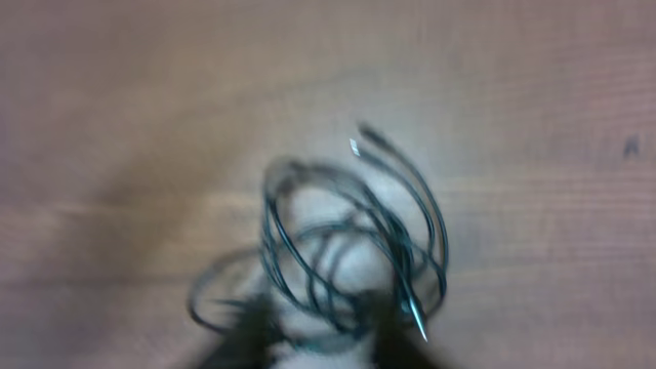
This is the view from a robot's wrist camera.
The actual distance between the spot at <223, 210> and the spot at <433, 310> is close to 0.21 metres.
The 3D distance between the spot at <117, 131> and the spot at <227, 316> comes to 0.22 metres.
As the crow flies, the spot at <96, 314> to the spot at <298, 276> is 0.20 metres.
